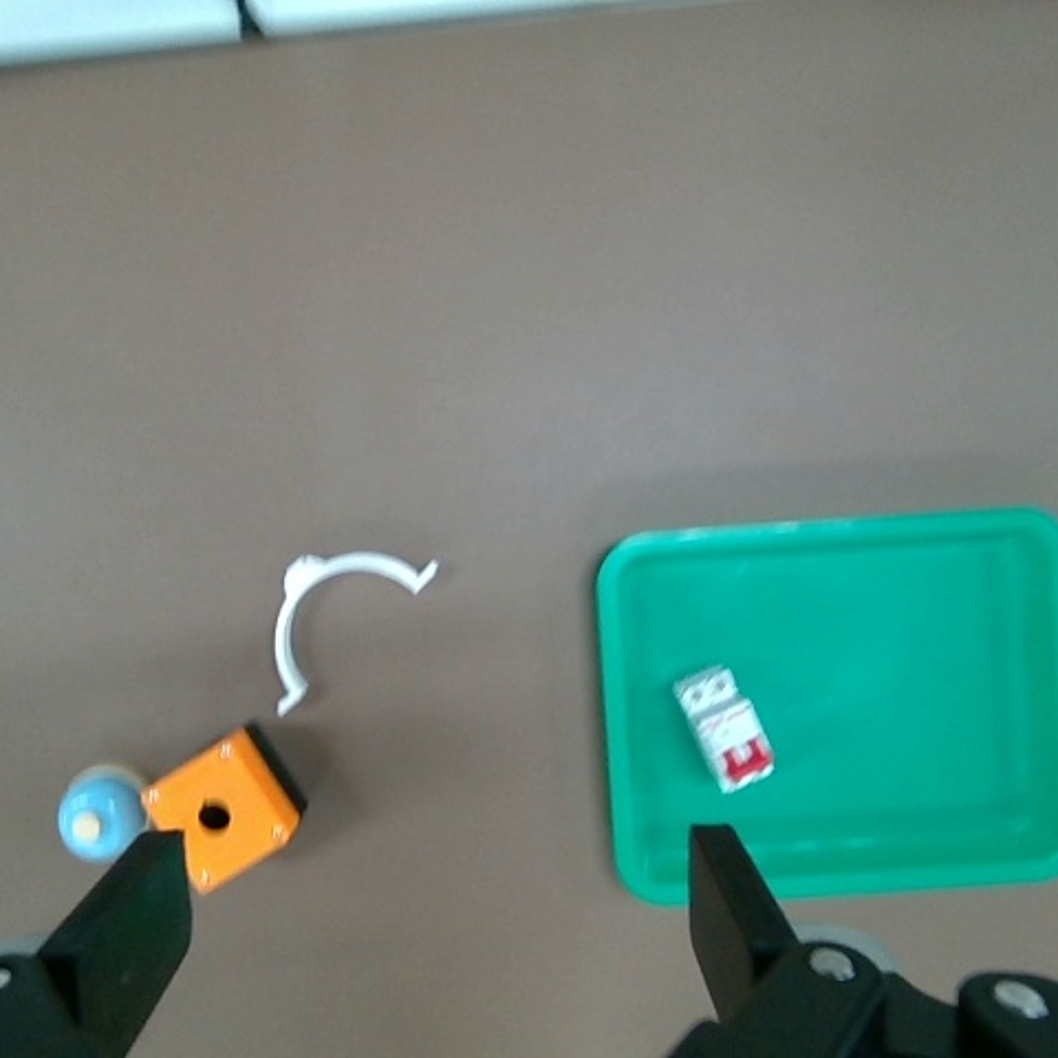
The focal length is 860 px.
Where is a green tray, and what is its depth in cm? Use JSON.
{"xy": [902, 651], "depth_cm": 61.5}
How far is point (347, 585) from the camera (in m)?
0.623
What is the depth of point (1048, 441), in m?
0.609
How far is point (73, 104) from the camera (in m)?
0.612
